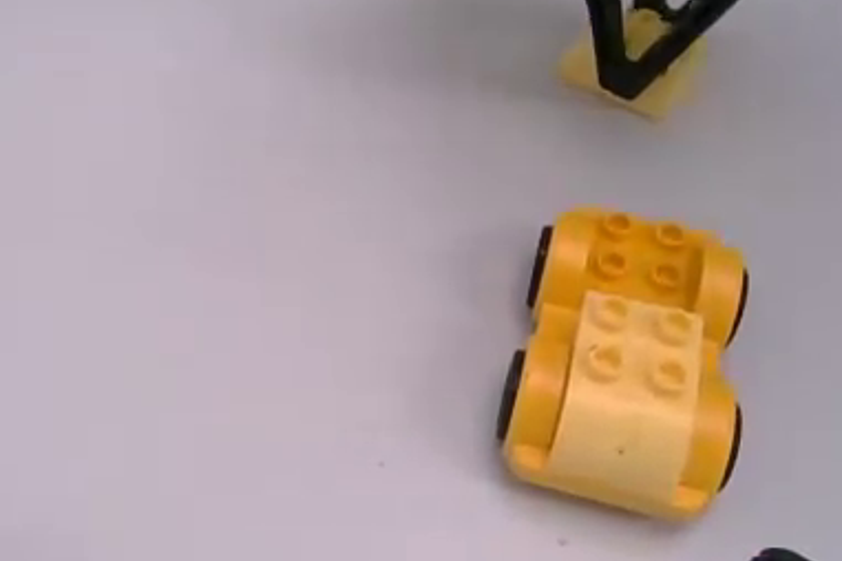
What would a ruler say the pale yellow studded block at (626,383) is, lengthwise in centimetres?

~5.3 cm

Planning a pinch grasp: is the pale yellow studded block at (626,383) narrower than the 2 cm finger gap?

no

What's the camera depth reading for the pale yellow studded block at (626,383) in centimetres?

~21.9 cm

